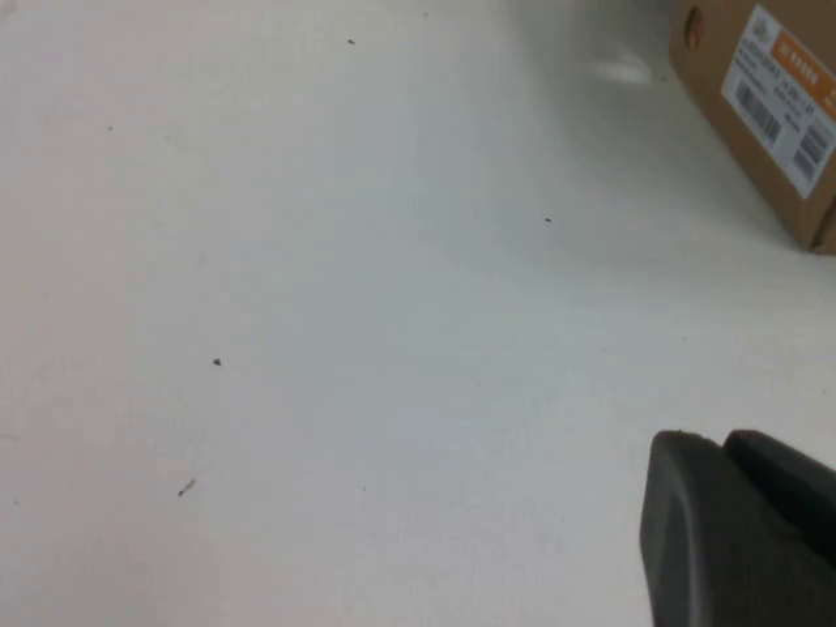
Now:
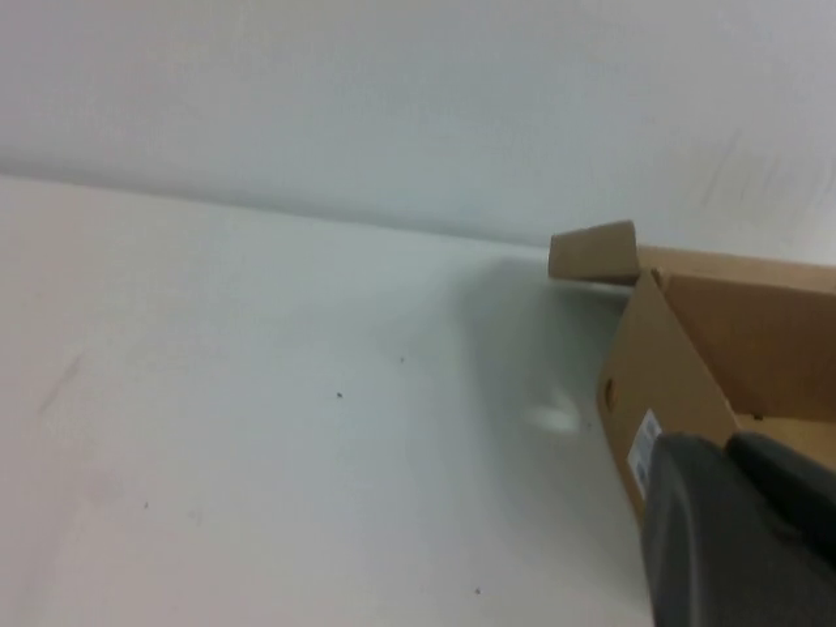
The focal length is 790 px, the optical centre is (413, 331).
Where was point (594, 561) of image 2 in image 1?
[690, 191]
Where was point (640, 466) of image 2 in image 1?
[744, 88]
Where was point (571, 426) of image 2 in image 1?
[642, 79]
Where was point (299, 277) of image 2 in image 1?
out of view
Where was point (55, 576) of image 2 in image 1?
out of view
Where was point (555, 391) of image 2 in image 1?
[619, 48]
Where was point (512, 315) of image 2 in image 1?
out of view
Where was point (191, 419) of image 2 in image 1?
[165, 53]
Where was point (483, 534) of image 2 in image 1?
[548, 166]
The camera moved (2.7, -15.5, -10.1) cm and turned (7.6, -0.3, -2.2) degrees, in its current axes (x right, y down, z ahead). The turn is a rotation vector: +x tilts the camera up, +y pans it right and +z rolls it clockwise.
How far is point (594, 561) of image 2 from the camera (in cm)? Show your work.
Same point in image 1: (690, 191)
Lens distortion: small
Without the rotation = (690, 191) rotated by (-7.6, 0.3, 2.2) degrees = (694, 308)
Parallax in y = 308 − 561 = -253 px
Pixels from centre = 308 − 331 = -23 px
Depth = (focal length × move down − pixels from centre × move ahead) / parallax = (790 × (-15.5) − (-23) × (-10.1)) / (-253) = (-12245 − 232.3) / (-253) = -12477.3 / (-253) = 49.3 cm
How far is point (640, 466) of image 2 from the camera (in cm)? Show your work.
Same point in image 1: (744, 88)
Lens distortion: small
Without the rotation = (744, 88) rotated by (-7.6, 0.3, 2.2) degrees = (746, 211)
Parallax in y = 211 − 466 = -255 px
Pixels from centre = 211 − 331 = -120 px
Depth = (focal length × move down − pixels from centre × move ahead) / parallax = (790 × (-15.5) − (-120) × (-10.1)) / (-255) = (-12245 − 1212) / (-255) = -13457 / (-255) = 52.8 cm
